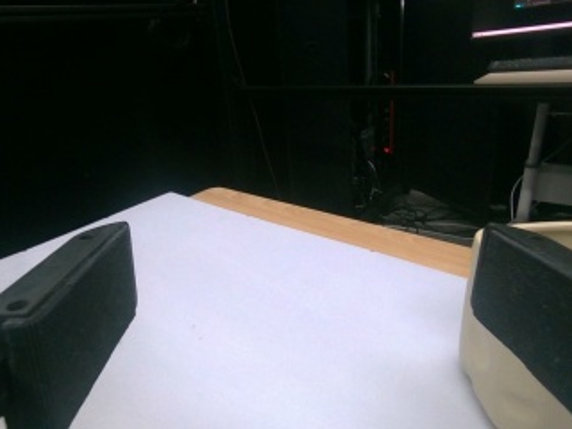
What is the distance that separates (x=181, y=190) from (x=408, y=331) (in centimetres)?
117.5

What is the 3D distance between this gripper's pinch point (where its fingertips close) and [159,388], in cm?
23.2

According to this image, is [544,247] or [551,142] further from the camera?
[551,142]

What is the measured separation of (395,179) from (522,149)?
62.1 centimetres

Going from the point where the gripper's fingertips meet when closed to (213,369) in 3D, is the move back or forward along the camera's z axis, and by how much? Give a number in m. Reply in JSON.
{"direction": "forward", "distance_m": 0.186}

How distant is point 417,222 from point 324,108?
0.824 meters

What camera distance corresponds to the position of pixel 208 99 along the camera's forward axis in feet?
4.540

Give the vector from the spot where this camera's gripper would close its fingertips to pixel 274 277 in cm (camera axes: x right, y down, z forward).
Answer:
(-1.5, 6.1, 30.1)

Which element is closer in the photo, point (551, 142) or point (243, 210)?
point (243, 210)

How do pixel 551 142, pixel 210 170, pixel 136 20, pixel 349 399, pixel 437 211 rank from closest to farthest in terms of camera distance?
pixel 349 399 < pixel 136 20 < pixel 210 170 < pixel 551 142 < pixel 437 211

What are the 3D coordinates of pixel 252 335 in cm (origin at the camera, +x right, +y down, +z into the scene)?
(-2.9, 10.4, 33.3)

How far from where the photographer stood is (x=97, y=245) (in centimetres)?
7.7

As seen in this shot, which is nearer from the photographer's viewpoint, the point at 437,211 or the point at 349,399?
the point at 349,399

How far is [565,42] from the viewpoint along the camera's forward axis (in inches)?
51.80

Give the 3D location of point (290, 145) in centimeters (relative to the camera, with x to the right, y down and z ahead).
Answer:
(1.4, -26.6, 150.7)

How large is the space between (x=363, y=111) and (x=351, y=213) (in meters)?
0.546

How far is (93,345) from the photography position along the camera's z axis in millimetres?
72

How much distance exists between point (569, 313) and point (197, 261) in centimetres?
41.7

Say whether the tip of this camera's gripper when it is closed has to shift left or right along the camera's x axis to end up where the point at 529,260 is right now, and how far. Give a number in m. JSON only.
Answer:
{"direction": "right", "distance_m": 0.046}

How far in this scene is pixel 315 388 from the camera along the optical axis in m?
0.277

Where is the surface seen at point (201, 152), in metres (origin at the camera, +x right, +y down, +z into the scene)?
(-0.315, -0.227, 1.415)

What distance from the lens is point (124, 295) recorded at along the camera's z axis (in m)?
0.084

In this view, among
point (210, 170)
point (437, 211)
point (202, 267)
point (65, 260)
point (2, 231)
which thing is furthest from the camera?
point (437, 211)

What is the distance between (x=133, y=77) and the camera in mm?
1175

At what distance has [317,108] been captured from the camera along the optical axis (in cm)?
147.5

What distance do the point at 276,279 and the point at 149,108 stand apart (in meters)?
1.020

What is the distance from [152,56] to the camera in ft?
3.967
